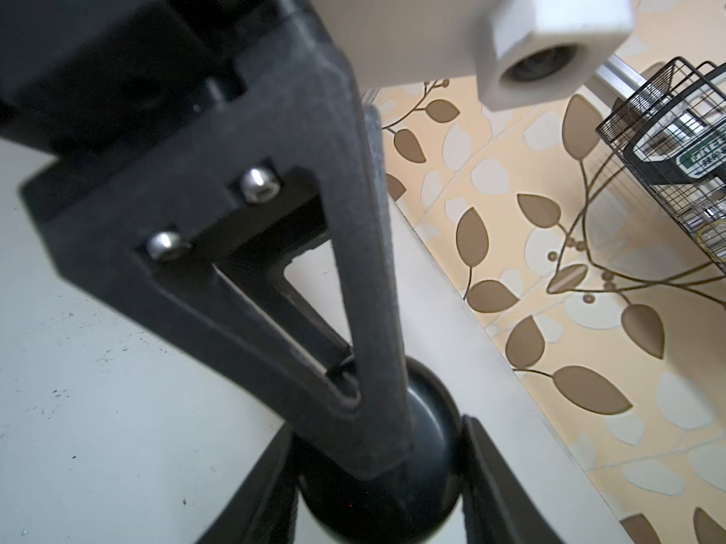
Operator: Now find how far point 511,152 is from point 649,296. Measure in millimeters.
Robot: Just about 322mm.
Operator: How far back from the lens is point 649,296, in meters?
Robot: The camera is 0.461m from point 649,296.
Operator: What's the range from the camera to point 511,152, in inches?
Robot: It's roughly 22.4in from the lens.
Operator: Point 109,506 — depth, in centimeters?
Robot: About 19.8cm from the camera.
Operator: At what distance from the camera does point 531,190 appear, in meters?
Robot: Close to 0.553m.
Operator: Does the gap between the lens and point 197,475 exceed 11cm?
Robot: yes
